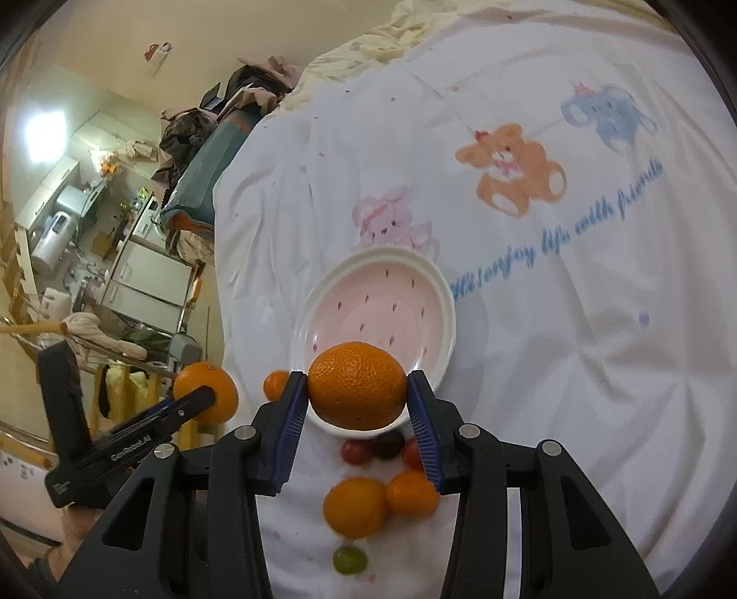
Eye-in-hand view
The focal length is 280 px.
<question>which is nearer, the plate at pixel x=443, y=295 or the bed at pixel x=576, y=367
Answer in a sentence.</question>
<answer>The bed is nearer the lens.</answer>
<question>Which is nearer to us in this shot, the spot at pixel x=578, y=248 or the spot at pixel x=475, y=468? Tell me briefly.</question>
<answer>The spot at pixel x=475, y=468.</answer>
<question>Does the spot at pixel x=550, y=215 lie farther from the camera than the spot at pixel x=272, y=288? Write 1 for yes and 0 for no.</question>
<answer>0</answer>
<question>Find the distance between the spot at pixel x=561, y=326 and the plate at pixel x=443, y=295. Tell me briefly.</question>
<answer>Somewhere around 4.2 inches.</answer>
<question>Is it the spot at pixel x=277, y=168 or the spot at pixel x=561, y=326 that's farther from the camera? Tell me briefly.</question>
<answer>The spot at pixel x=277, y=168, I'd say.</answer>
<question>Guess how far the spot at pixel x=588, y=302 is from the lens. Answer in a sentence.</question>
<answer>It's 6.6 inches away.</answer>
<question>I'm wondering how far the bed at pixel x=576, y=367 is from the spot at pixel x=550, y=215. Tell me briefly.</question>
<answer>Around 5.3 inches.</answer>
